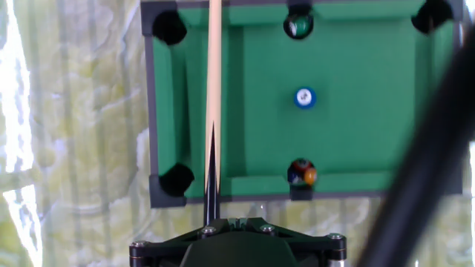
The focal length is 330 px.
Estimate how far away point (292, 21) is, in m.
0.38
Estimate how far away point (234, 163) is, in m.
0.39
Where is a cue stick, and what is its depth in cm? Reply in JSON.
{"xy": [213, 84], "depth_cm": 35.1}
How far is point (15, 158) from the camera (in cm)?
44.7
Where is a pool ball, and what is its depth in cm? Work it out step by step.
Pixel: (306, 96)
Opposite edges: (294, 97), (315, 97)
Size in the image = 315 - 294 = 21 px
True size ≈ 2.3 cm
Distance = focal length × true size / size in the image = 330 × 2.3 / 21 = 36.1 cm
